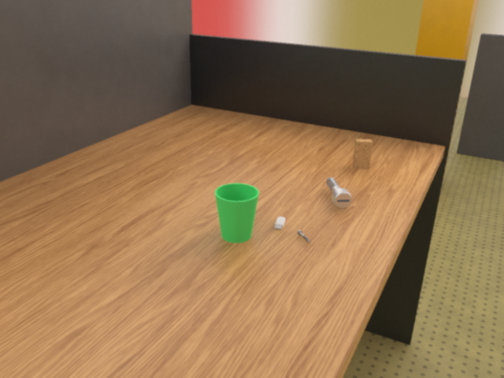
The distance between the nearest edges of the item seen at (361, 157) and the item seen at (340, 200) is 13.9cm.
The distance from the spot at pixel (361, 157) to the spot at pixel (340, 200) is 22.8cm.
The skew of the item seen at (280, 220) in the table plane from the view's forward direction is 13°.
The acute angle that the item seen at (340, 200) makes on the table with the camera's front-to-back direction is 8°.
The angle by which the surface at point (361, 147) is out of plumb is 0°.
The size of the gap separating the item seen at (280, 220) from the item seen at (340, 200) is 11.4cm.
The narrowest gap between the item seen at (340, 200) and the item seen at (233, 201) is 19.1cm.
